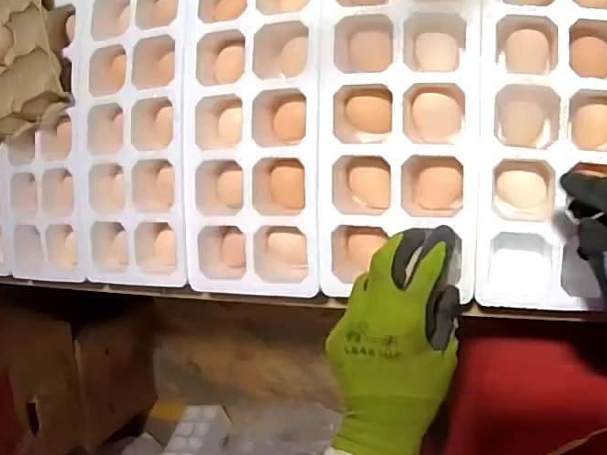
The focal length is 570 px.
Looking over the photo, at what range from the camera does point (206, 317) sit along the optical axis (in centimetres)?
154.7

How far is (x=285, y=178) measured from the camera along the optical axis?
497mm

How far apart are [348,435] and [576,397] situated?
0.222m

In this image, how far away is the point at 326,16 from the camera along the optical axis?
43.7cm

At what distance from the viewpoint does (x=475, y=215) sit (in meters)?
0.413

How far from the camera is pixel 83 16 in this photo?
0.520 meters

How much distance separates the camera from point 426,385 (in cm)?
35.8

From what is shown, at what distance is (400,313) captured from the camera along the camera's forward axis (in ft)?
1.192

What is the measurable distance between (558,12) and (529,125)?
0.331ft

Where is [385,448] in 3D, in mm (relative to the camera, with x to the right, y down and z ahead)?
(52, 148, 355)

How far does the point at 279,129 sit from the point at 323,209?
9.1cm

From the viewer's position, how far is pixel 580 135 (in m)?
0.419

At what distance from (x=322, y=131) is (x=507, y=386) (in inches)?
12.04

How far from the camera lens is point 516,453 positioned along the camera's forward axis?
390 millimetres

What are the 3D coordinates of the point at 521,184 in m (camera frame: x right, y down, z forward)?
(0.171, -0.036, 0.425)

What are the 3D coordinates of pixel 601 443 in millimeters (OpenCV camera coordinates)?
(209, 154, 341)
